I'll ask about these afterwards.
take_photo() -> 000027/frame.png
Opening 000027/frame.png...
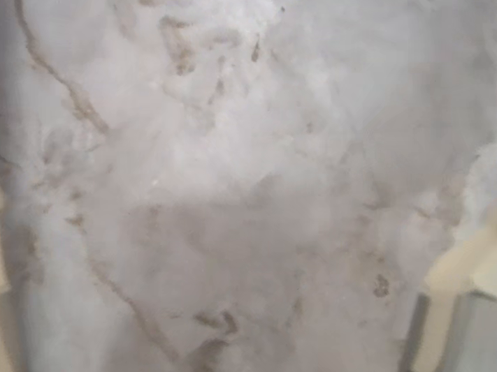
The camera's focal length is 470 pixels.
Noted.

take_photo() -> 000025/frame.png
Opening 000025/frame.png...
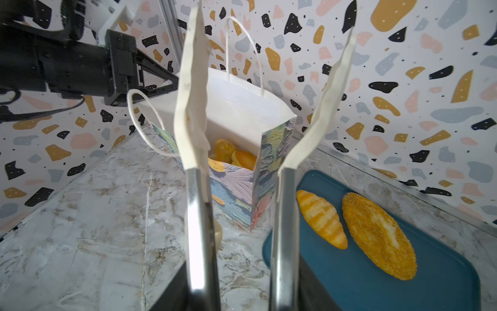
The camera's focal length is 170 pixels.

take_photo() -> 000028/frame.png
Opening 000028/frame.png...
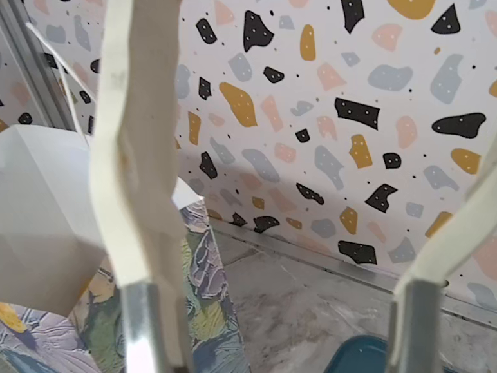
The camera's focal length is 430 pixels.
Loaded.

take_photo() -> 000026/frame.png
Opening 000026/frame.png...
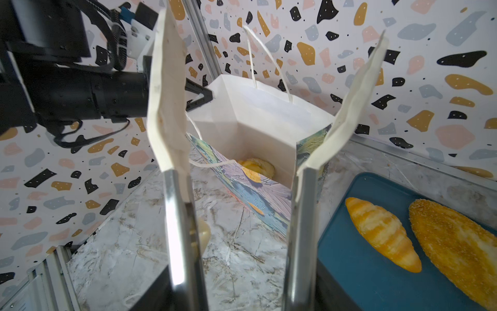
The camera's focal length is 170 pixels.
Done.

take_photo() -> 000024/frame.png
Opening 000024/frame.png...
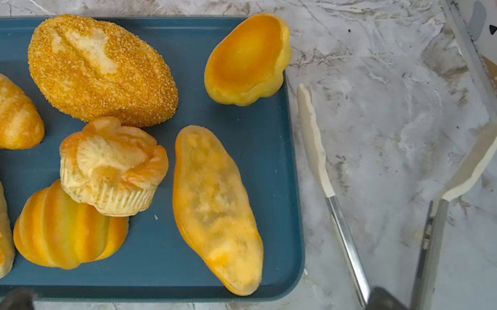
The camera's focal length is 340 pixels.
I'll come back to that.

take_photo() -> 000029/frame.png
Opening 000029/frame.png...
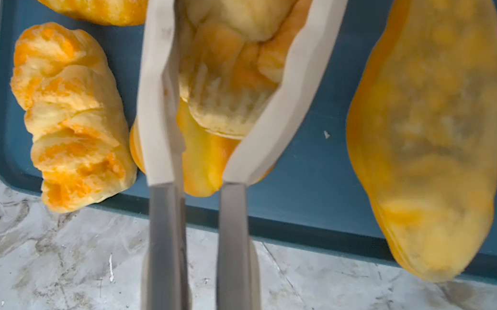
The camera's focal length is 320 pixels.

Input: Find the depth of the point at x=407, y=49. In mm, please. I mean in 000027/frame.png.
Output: about 130 mm
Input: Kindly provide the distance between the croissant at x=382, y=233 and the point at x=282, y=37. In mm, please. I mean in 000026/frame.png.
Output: about 461 mm
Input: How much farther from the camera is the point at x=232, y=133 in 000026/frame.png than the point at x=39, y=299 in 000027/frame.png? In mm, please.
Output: 288 mm
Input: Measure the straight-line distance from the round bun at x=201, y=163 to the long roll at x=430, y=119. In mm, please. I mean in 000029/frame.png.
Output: about 105 mm
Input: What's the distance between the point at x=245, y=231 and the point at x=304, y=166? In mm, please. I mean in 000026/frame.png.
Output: about 385 mm
